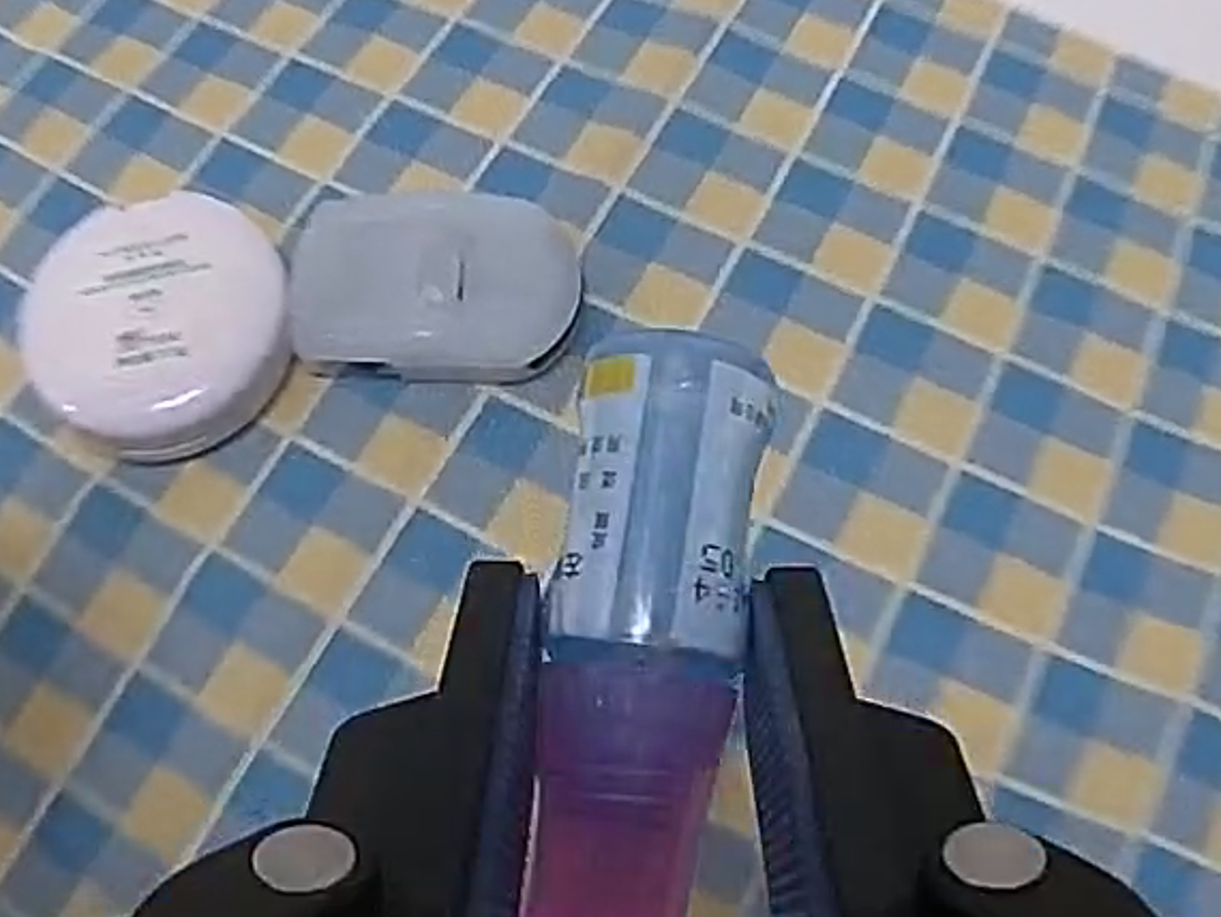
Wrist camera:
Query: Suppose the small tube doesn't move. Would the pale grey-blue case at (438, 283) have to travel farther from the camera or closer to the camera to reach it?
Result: closer
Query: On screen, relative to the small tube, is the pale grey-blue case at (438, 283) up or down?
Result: up
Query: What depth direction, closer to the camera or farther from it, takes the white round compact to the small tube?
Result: closer
